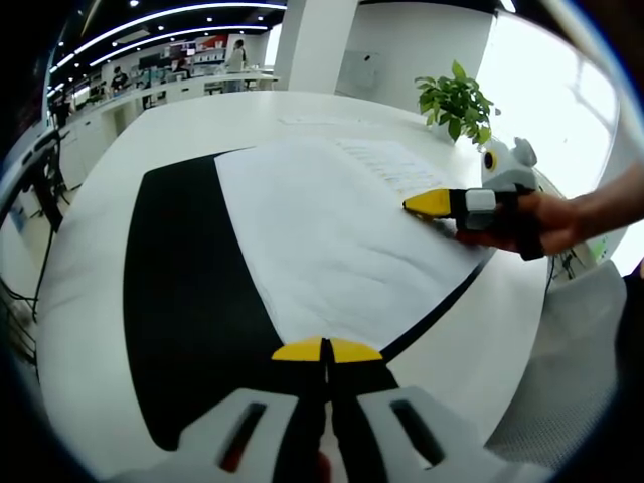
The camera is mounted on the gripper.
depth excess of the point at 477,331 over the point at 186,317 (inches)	1.2
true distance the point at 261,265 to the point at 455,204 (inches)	7.3
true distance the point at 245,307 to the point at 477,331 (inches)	7.7
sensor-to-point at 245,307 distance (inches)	5.1
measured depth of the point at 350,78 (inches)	104.0
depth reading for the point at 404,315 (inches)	5.6
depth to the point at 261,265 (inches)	6.0
